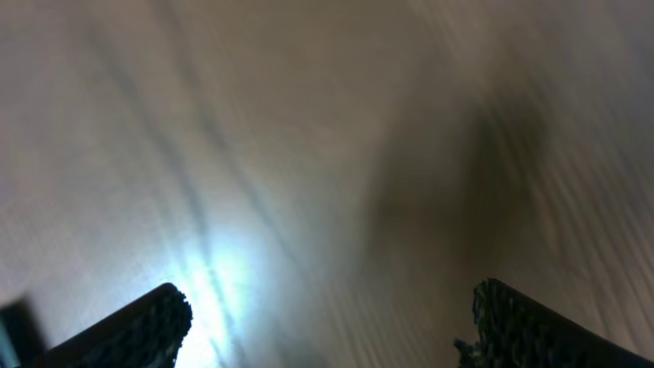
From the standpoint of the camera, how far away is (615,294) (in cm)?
25.3

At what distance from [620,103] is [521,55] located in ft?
0.288

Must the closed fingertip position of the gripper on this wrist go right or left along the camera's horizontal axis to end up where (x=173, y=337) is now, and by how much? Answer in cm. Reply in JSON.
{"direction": "left", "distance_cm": 4.1}

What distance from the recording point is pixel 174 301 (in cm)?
8.8

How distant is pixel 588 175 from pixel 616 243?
0.187 feet

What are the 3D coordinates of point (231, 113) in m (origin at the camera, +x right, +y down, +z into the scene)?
(-0.078, -0.056, 0.264)

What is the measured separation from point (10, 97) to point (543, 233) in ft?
1.438

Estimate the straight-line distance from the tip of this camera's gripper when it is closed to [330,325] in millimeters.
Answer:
173

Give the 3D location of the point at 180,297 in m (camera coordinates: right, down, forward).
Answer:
(-0.042, 0.032, 0.093)

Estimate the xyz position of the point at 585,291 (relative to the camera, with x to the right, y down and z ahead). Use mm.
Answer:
(198, 83, 253)

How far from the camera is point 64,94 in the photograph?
26.6cm

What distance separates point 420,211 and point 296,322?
0.127 metres

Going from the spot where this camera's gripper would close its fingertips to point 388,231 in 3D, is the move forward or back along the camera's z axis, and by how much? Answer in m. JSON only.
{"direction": "forward", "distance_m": 0.162}

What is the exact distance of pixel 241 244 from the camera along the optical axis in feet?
0.840

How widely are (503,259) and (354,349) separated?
134 millimetres

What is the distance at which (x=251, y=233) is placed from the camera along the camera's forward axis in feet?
0.842

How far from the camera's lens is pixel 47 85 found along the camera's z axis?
0.267 m

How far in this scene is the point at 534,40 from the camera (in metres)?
0.269

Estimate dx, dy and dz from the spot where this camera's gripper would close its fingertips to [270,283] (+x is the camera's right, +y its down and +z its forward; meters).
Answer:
(-0.044, 0.042, 0.158)

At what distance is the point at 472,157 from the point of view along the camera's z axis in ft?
0.857

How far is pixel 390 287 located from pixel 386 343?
0.138 feet

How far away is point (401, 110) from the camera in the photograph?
264mm
